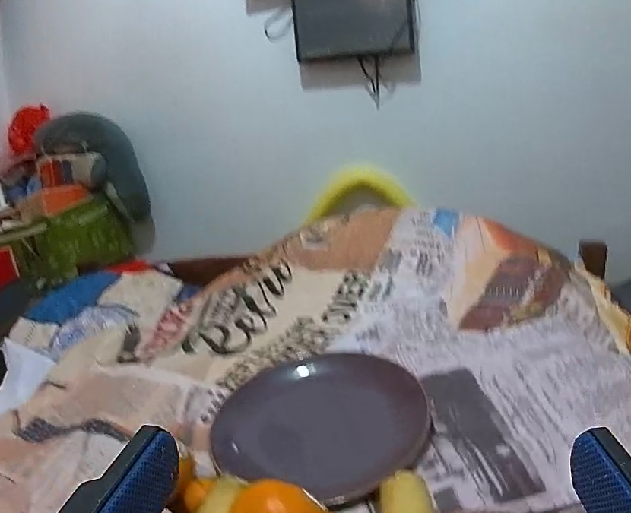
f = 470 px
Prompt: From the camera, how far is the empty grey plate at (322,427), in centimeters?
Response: That's 39.5 centimeters.

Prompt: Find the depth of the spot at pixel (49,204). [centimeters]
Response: Close to 152.6 centimeters.

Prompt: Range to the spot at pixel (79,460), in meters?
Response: It's roughly 0.366 meters from the lens.

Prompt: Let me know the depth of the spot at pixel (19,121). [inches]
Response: Depth: 71.4 inches.

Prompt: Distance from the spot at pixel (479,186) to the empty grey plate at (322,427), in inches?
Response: About 54.1 inches, straight-line.

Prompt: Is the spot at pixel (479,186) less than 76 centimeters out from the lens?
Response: no

